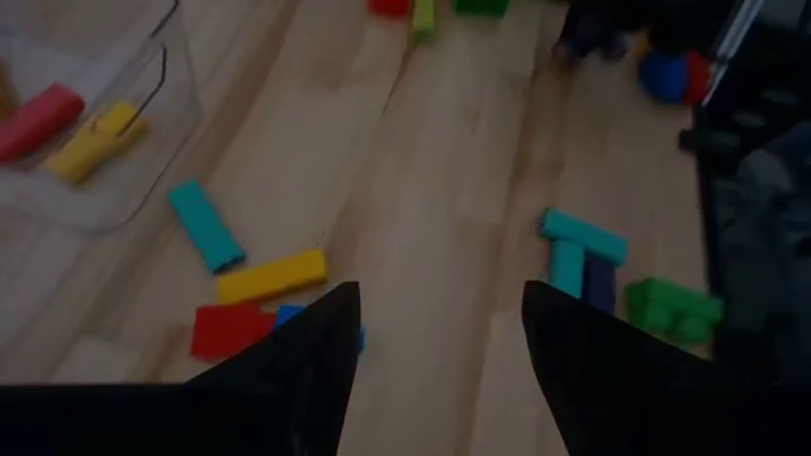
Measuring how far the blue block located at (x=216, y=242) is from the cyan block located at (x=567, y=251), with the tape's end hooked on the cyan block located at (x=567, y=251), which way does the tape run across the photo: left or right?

left

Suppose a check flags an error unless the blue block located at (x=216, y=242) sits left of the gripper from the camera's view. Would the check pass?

yes

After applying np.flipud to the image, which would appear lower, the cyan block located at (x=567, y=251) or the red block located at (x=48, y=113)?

the red block

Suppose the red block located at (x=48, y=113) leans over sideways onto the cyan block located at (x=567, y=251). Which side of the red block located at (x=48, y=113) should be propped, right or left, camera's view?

right

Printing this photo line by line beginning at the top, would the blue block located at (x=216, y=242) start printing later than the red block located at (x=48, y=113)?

yes

